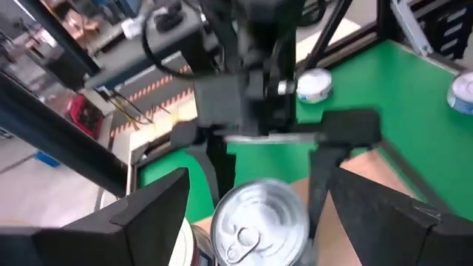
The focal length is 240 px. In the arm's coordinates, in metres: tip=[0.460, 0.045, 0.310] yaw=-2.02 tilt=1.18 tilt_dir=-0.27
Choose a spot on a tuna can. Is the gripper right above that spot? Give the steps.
Tuna can: pixel (260, 222)
Spot straight below the gripper: (308, 249)
Error right in the picture: about -0.034 m
Error up in the picture: about 0.027 m
Picture right, in the arm's axes = (cos(yaw), sin(yaw)) = (cos(-2.02), sin(-2.02)) = (-0.434, -0.901)
Picture up, in the arm's axes = (-sin(yaw), cos(yaw)) = (0.901, -0.434)
Move = error right * picture right + error up * picture up = -0.034 * (-0.434, -0.901) + 0.027 * (0.901, -0.434) = (0.039, 0.019) m
Target = tip + move = (0.460, 0.045) + (0.039, 0.019) = (0.499, 0.064) m
Length of the move = sqrt(0.039^2 + 0.019^2) = 0.043 m
Lined up (within 0.02 m)? 0.043 >= 0.02, so no
